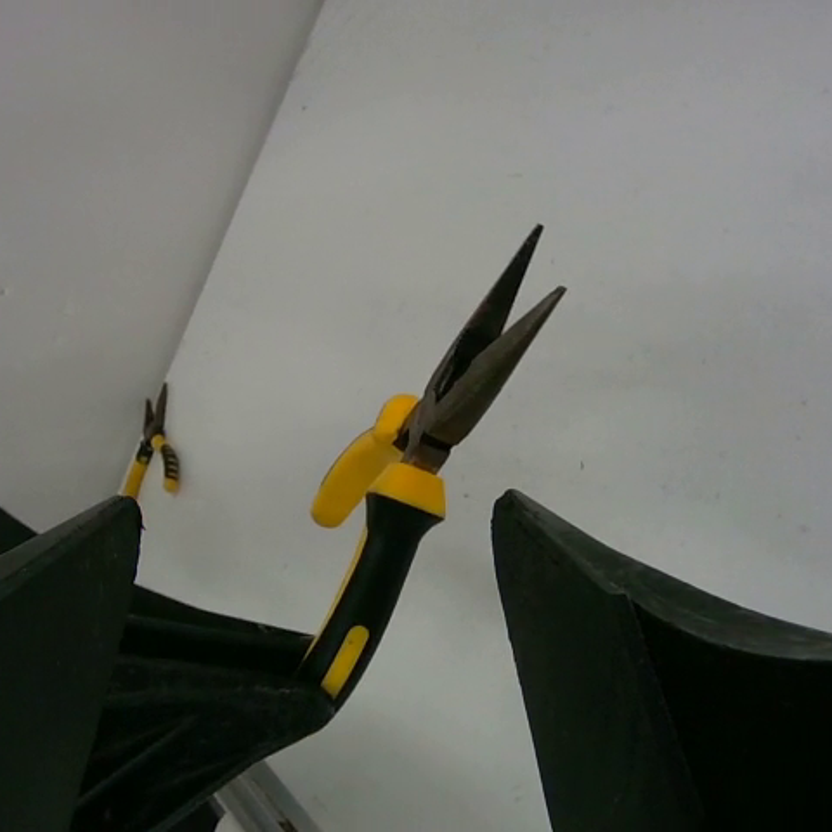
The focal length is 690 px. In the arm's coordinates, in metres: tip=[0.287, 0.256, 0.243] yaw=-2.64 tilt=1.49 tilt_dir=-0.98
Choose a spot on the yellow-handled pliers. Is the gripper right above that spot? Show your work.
Yellow-handled pliers: pixel (390, 467)
Spot straight below the gripper: (717, 667)
Error right in the image ≈ -0.008 m
Error up in the image ≈ 0.027 m
Image right, in the arm's axes = (cos(yaw), sin(yaw)) = (cos(-2.64), sin(-2.64)) = (-0.877, -0.481)
Image up, in the arm's axes = (-sin(yaw), cos(yaw)) = (0.481, -0.877)
Move = error right × image right + error up × image up = -0.008 × (-0.877, -0.481) + 0.027 × (0.481, -0.877) = (0.020, -0.020) m
New position = tip + move = (0.287, 0.256) + (0.020, -0.020) = (0.307, 0.236) m
Length of the move = √(0.020² + (-0.020)²) = 0.028 m
Lined up (within 0.02 m)? 0.028 ≥ 0.02, so no
